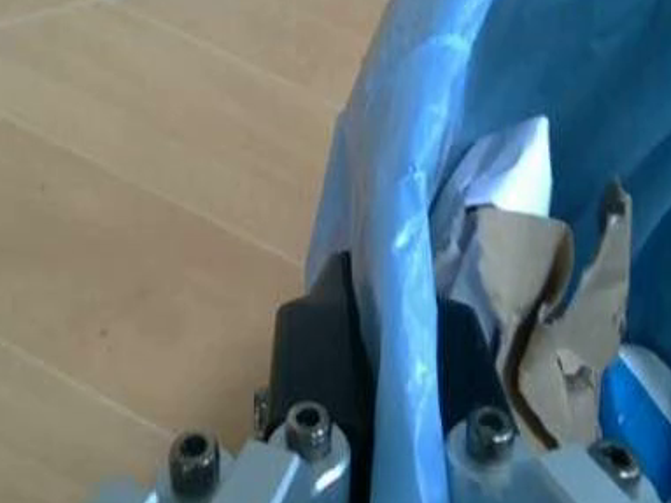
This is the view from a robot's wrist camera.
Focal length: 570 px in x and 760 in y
### The surface at (307, 158) — depth? (Unit: meters)
0.531

### In terms of distance from the camera, by what margin does the surface at (223, 163) exceed the surface at (116, 307)? (Unit: meters)
0.072

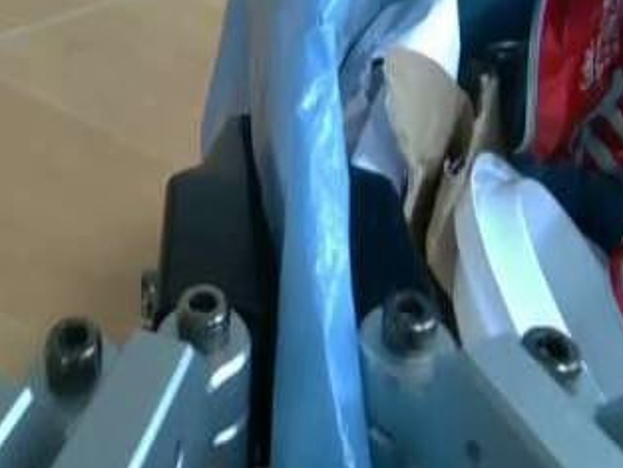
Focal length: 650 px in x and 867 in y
### The surface at (82, 54) — depth? (Unit: meters)
0.530

### In terms of distance from the camera, by what margin does the surface at (116, 222) exceed the surface at (273, 202)? (Unit: meters)
0.375

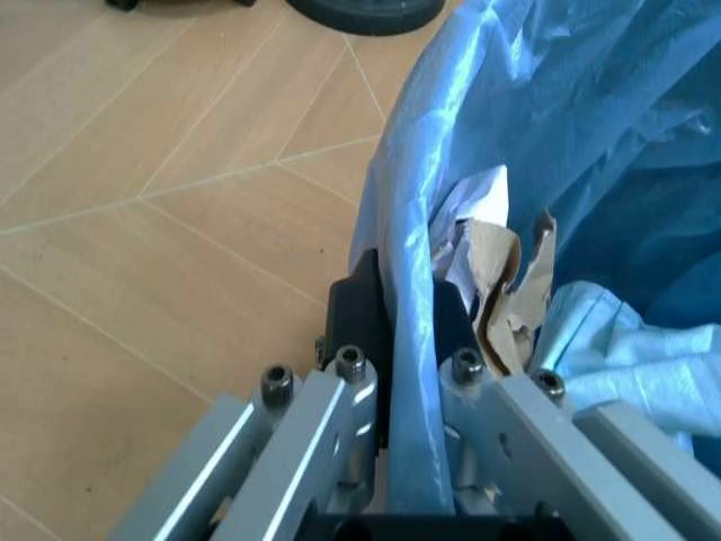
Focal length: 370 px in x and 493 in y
### The surface at (62, 488) — depth? (Unit: meters)
0.365

